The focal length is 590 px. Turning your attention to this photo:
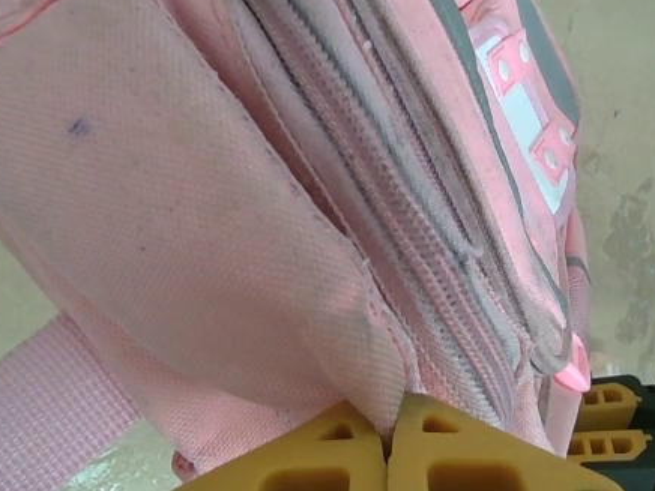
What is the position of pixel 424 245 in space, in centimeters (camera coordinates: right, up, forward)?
(1.5, 0.0, 8.8)

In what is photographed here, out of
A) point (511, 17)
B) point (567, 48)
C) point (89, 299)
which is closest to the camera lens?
point (89, 299)

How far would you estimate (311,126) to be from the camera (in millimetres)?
86

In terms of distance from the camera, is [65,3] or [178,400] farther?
[178,400]

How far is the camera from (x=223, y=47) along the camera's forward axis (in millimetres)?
83

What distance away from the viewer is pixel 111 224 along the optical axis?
8.7 cm

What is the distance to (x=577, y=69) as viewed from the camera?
0.511m

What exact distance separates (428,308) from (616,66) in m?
0.563

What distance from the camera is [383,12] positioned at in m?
0.089

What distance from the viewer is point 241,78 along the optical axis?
0.275ft

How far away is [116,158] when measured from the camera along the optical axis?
83mm

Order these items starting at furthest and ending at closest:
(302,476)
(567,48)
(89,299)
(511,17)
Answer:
(567,48)
(511,17)
(89,299)
(302,476)

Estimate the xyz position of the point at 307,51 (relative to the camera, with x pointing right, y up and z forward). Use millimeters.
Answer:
(-3, 28, 83)

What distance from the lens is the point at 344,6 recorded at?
0.085 metres

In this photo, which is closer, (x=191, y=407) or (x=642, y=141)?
(x=191, y=407)

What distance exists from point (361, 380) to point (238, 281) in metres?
0.022

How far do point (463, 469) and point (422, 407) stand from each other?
0.049ft

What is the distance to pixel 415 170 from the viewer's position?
0.089 meters

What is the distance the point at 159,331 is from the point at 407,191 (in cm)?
4.4

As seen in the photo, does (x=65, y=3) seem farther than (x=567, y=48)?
No

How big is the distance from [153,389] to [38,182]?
1.64 inches

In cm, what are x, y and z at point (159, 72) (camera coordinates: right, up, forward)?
(-2.2, 2.3, 7.9)

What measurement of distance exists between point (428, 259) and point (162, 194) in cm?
4.0
